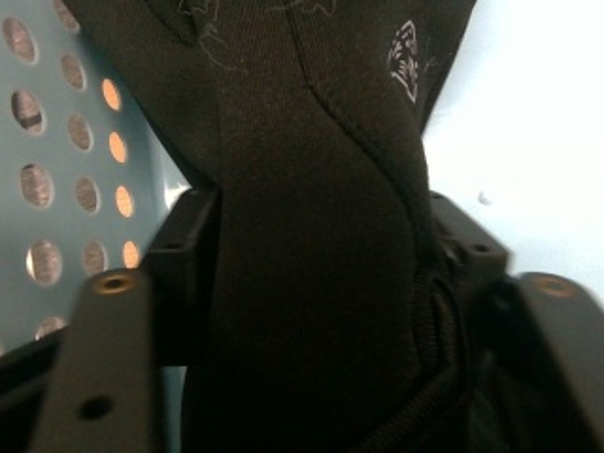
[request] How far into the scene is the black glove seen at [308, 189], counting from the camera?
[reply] 0.072 m
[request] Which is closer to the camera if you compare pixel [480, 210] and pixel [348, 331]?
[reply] Pixel [348, 331]
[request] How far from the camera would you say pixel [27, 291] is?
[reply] 0.071 m
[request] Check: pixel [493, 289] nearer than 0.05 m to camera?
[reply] Nope
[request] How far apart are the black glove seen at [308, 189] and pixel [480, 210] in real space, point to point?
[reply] 0.057 m
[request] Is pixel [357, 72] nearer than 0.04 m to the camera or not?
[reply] Nope
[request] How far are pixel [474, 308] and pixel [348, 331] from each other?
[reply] 0.024 m
